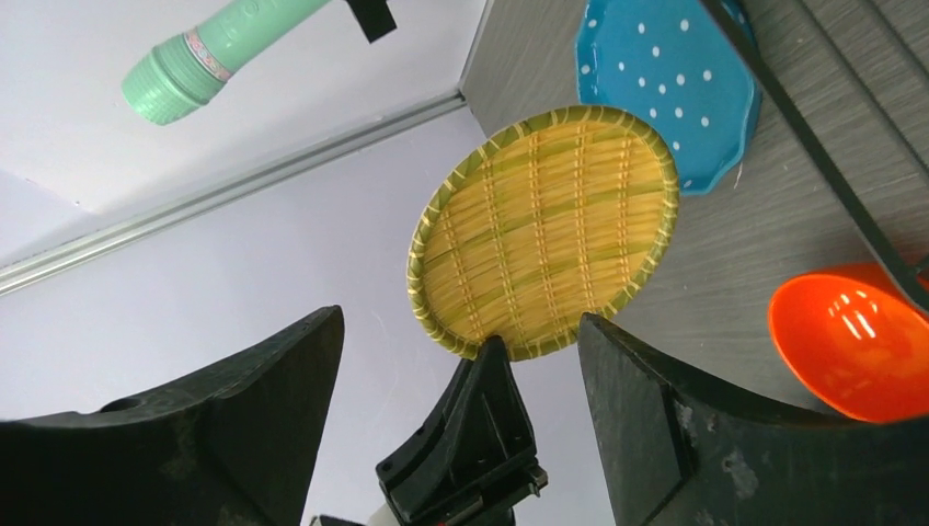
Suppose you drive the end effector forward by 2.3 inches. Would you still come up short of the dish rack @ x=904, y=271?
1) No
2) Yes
1)
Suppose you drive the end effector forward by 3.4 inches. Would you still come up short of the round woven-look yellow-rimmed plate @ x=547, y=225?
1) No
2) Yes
2)
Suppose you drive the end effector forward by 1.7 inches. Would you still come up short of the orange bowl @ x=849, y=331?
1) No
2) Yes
2)
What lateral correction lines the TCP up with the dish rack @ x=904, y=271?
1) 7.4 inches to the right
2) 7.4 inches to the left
1)
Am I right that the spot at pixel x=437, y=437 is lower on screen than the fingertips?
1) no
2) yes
2)
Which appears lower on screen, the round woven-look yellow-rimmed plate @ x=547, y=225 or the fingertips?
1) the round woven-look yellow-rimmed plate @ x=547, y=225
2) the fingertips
2)
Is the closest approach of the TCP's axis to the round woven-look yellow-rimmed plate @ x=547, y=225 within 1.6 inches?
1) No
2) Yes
1)
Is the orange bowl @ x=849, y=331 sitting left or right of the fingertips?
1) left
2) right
2)
